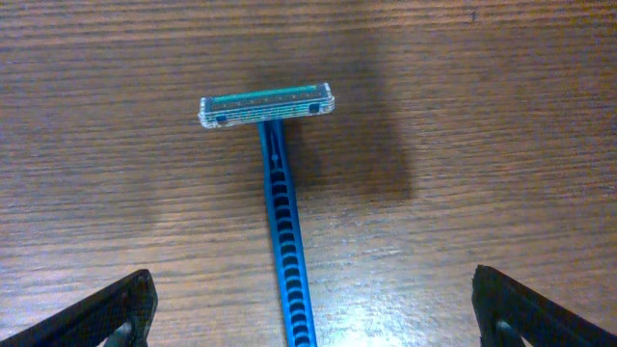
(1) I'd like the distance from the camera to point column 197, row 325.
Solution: About 0.12 m.
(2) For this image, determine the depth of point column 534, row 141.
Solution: About 0.13 m.
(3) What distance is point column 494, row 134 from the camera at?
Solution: About 0.13 m.
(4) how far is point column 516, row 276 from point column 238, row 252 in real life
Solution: About 0.12 m.
